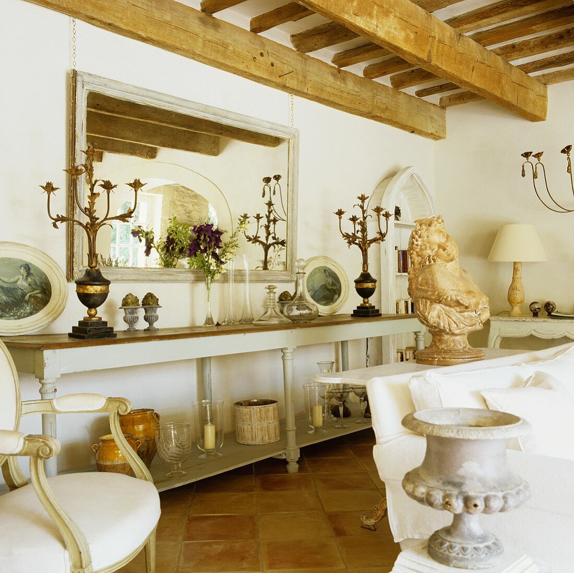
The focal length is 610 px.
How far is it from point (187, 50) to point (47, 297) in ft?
5.44

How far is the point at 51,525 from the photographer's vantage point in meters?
1.72

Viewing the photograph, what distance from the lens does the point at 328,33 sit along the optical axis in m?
4.11

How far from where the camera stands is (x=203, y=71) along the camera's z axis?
3824 millimetres

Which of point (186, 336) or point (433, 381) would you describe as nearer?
point (433, 381)

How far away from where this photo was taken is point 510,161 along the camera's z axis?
5.49m

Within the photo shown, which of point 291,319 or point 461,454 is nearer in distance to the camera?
point 461,454

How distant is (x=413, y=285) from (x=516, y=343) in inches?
118

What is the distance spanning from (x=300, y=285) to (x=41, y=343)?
189 cm

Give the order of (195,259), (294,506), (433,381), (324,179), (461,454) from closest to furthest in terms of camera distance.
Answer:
(461,454) → (433,381) → (294,506) → (195,259) → (324,179)

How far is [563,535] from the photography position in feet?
5.23

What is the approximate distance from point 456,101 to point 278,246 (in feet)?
8.29

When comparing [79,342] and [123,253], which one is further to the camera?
[123,253]

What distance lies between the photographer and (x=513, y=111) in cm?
505

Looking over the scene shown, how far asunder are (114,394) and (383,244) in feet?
8.77

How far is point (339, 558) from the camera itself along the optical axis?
253 centimetres

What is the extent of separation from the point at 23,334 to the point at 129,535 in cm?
149

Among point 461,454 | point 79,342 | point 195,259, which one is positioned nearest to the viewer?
point 461,454

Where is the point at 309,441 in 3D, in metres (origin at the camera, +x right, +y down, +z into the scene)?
(0.14, 0.98, 3.85)

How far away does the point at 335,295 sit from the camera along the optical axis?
4.79 meters

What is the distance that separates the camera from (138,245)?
3.51m

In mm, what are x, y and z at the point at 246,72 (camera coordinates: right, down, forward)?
(-266, -1394, 3977)

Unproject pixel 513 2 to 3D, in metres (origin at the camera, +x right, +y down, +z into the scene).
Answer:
(1.42, -1.78, 3.82)
